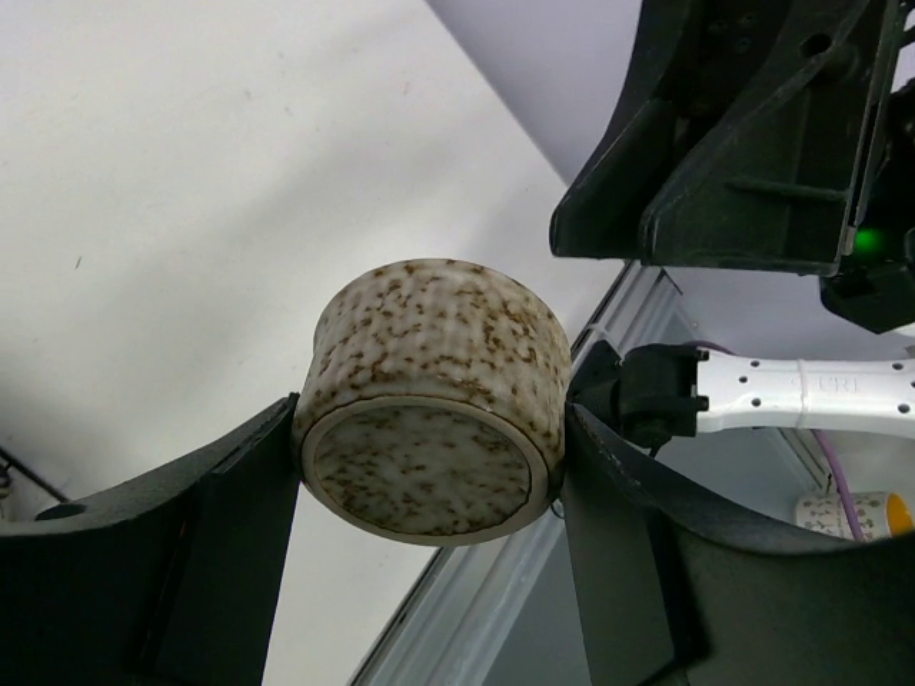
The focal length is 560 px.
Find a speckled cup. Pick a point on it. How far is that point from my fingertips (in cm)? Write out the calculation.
Where the fingertips would meet: at (433, 413), depth: about 14.9 cm
Speckled cup: at (426, 429), depth: about 11.8 cm
Forward = object depth - fingertip depth = 11.8 - 14.9 = -3.1 cm
Right of the fingertips: about 0.0 cm
Down from the fingertips: about 0.0 cm
Distance = sqrt(forward^2 + right^2 + down^2) = sqrt((-3.1)^2 + 0.0^2 + 0.0^2) = 3.1 cm
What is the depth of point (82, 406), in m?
0.36
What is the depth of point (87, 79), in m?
0.42
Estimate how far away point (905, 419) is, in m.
0.42
